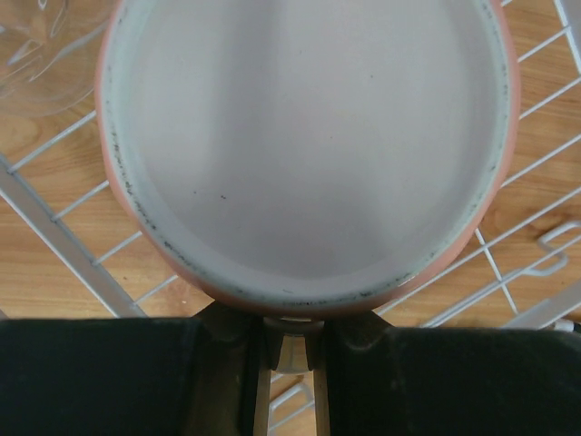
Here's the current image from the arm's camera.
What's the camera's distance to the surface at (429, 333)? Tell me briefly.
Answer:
3.3 centimeters, roughly.
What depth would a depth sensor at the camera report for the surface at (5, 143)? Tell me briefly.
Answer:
It's 19.0 centimeters away.
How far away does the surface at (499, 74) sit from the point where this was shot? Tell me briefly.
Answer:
It's 7.9 centimeters away.
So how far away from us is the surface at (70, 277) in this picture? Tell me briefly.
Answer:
21.1 centimeters from the camera.
